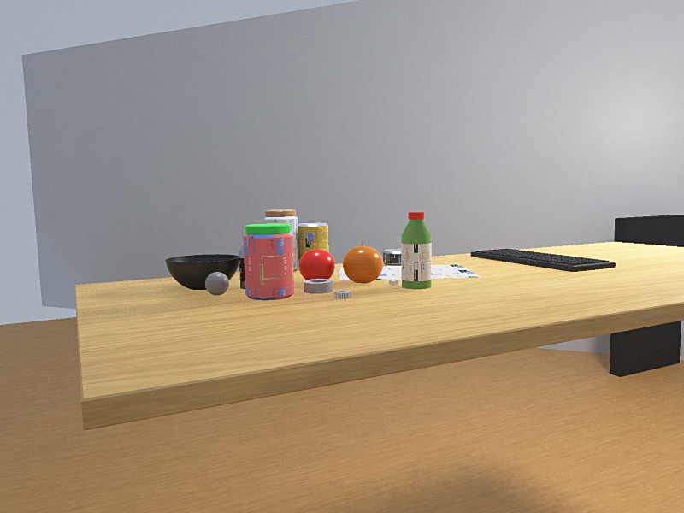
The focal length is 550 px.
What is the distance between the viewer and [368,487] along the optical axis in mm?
2064

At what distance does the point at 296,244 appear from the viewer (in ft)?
4.250

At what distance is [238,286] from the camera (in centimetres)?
110.1

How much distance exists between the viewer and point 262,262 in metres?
0.940

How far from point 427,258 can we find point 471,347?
35.8 centimetres

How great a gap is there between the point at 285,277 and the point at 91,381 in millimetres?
446

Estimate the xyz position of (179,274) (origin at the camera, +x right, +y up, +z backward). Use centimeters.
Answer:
(-30.5, -3.5, -104.3)

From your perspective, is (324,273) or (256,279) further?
(324,273)

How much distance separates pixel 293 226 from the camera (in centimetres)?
128.3

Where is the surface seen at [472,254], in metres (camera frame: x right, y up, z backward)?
(0.359, 0.006, -1.526)

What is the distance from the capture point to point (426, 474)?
2156mm

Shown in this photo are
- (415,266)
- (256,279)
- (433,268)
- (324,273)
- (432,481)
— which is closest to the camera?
(256,279)

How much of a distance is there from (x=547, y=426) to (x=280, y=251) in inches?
82.65

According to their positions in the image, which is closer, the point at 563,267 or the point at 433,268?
the point at 563,267

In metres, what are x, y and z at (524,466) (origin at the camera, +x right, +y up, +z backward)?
(0.726, -0.834, -2.202)

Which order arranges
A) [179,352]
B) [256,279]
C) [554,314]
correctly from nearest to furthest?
[179,352] < [554,314] < [256,279]

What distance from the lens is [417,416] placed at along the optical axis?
270.8 cm

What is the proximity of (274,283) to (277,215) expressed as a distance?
13.87 inches

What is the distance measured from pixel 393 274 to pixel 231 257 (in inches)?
13.90

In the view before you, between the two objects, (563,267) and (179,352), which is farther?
(563,267)

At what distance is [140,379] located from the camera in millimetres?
552

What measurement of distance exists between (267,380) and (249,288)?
399mm

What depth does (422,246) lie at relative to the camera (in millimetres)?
1026
